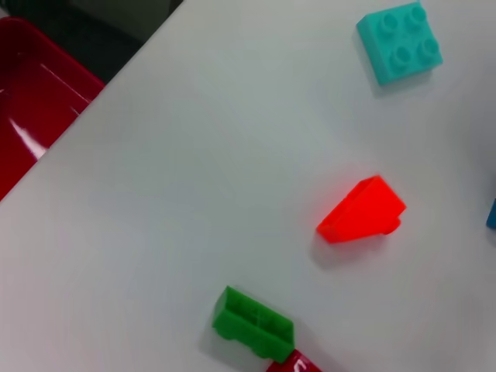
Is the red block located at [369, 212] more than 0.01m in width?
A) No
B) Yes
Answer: B)
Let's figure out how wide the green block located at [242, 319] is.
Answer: 0.016m
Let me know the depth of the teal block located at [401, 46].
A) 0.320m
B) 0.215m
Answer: B)
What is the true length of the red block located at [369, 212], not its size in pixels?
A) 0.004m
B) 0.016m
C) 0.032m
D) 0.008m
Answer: C)
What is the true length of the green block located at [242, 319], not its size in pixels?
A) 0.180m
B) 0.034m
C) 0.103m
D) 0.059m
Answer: B)
